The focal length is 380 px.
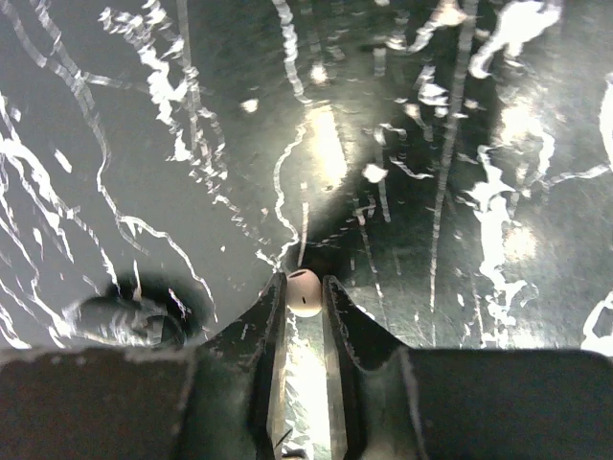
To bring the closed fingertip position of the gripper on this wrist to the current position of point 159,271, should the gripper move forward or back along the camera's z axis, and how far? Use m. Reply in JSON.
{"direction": "forward", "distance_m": 0.035}

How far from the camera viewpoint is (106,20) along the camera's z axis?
0.132m

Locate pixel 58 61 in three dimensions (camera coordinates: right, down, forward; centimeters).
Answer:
(-10.0, -6.8, 14.7)

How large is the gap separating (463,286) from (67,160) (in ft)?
0.583

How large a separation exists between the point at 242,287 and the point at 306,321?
0.108 feet

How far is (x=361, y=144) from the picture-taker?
0.123 meters

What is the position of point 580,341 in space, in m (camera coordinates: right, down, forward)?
(0.095, 0.038, 0.130)

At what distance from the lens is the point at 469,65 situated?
10.3cm

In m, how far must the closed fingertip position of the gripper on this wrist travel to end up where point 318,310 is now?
0.015

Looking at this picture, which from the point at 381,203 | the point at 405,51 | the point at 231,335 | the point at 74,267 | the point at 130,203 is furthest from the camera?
the point at 74,267

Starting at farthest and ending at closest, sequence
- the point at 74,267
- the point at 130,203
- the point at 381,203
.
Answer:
the point at 74,267 > the point at 130,203 > the point at 381,203

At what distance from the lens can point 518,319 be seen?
0.134m

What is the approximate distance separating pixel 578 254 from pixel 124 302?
194 millimetres

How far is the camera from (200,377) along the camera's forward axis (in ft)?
0.125

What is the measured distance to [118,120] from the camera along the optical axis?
15.0 cm

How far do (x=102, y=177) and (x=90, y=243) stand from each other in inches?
1.69

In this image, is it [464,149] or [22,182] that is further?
[22,182]

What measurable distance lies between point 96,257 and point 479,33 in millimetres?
196

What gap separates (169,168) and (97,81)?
1.66 inches

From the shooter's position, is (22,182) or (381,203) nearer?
(381,203)

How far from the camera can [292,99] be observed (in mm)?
124

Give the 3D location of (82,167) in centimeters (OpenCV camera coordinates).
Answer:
(-10.3, -3.0, 16.9)

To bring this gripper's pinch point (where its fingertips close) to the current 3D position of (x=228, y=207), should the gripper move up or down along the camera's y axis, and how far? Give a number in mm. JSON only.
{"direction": "up", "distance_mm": 30}

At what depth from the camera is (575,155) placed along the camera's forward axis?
105mm

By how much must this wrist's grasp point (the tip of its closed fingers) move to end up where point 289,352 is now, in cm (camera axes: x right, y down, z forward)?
(-0.8, 3.7, 3.1)

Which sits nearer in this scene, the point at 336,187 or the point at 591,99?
the point at 591,99

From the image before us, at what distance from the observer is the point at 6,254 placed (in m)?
0.222
